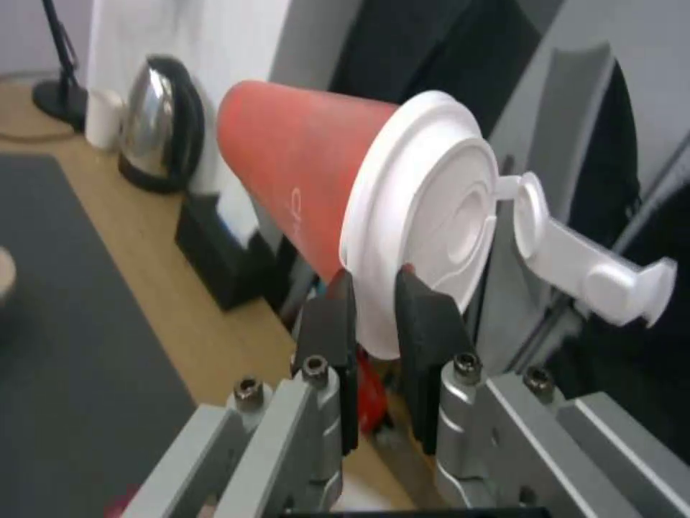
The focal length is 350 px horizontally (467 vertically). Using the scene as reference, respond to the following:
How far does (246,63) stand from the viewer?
77.1 cm

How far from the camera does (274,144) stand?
0.181 metres

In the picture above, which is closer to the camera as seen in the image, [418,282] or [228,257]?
[418,282]

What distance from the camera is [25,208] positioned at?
0.642m

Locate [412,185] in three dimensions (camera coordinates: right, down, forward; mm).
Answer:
(23, -20, 123)

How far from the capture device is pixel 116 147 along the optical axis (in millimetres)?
896

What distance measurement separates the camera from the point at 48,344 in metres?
0.514

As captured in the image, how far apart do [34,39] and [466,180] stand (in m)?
1.569

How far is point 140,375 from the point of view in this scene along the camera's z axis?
557 millimetres

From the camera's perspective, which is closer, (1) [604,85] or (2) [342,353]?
(2) [342,353]

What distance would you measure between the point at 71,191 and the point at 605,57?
1.465 metres

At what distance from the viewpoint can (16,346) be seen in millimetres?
493

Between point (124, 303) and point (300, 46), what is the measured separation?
52.7 cm

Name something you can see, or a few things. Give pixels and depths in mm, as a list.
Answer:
- white lid [424,215]: 136 mm

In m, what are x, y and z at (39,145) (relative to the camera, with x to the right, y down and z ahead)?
(-0.679, -0.189, 0.760)

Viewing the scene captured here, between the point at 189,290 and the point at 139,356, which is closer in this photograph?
the point at 139,356

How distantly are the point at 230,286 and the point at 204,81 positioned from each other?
426mm

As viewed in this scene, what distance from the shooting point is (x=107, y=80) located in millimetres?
1178
